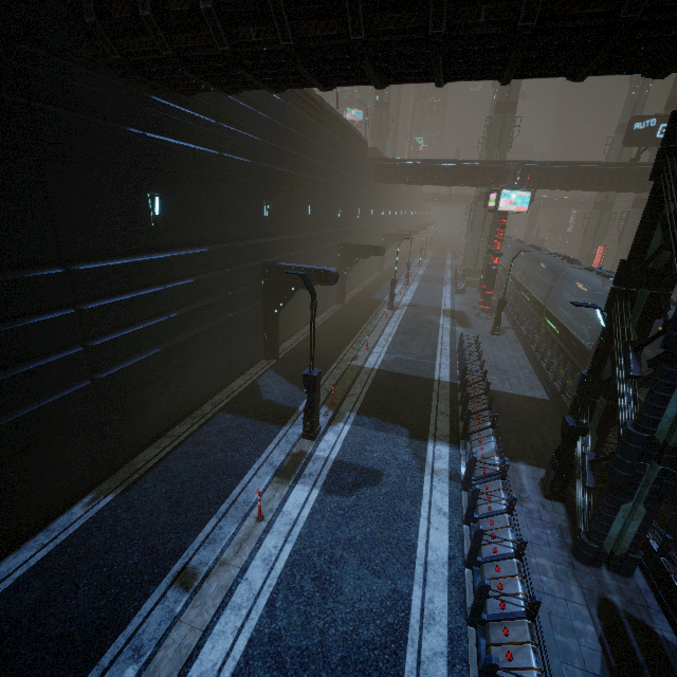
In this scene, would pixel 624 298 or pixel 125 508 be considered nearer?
pixel 624 298

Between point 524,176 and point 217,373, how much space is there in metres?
31.2

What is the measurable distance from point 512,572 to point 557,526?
2.92 meters

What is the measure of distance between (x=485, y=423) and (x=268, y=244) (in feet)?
39.5

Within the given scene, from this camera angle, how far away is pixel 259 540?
810cm

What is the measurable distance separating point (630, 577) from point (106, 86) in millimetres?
16481

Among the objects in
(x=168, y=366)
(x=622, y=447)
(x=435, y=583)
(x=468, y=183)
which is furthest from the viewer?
(x=468, y=183)

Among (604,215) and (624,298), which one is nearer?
(624,298)

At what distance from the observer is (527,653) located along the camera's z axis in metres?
5.67

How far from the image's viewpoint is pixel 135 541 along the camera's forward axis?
25.9ft

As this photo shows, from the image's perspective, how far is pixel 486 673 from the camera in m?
5.15

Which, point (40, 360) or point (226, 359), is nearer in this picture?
point (40, 360)

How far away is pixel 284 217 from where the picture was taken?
17625mm

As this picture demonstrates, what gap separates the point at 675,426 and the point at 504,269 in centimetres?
3757

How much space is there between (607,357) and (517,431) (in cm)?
511

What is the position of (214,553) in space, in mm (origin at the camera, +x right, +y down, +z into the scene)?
(-2839, 4916, 7730)

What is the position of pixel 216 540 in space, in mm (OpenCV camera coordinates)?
(-2896, 4776, 8023)

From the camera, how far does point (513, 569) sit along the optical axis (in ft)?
23.0

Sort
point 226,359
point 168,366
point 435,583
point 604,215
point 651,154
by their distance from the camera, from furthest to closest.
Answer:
point 604,215, point 651,154, point 226,359, point 168,366, point 435,583

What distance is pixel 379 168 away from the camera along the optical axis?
33438 millimetres

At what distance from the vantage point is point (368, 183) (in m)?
32.7

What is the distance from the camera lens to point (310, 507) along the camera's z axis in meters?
9.04

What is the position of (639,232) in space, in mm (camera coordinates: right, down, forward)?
(6845, -2418, 7699)
